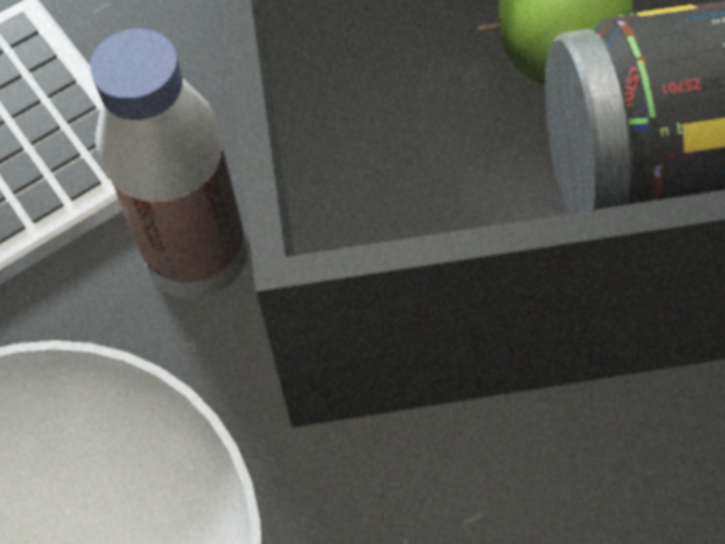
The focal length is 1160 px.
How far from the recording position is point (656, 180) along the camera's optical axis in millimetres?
440

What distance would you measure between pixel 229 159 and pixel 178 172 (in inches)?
4.61

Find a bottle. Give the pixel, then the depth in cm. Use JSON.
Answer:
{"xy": [167, 165], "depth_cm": 41.9}

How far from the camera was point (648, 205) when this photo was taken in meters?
0.38

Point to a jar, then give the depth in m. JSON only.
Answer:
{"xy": [719, 98], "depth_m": 0.432}

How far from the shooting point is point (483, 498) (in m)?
0.46

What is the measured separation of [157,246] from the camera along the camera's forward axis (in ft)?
1.53

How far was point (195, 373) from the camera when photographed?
48.8cm

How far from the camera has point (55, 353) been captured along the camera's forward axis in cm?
44.2

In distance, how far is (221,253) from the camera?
0.48 m

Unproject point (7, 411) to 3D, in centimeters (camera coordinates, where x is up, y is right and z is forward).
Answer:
(-5.4, -13.9, 45.7)

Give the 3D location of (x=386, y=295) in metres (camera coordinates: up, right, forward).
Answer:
(-0.008, 0.008, 0.385)

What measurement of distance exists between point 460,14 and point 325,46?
69mm

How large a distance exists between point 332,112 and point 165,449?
18.2 cm

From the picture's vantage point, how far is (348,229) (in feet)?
1.69
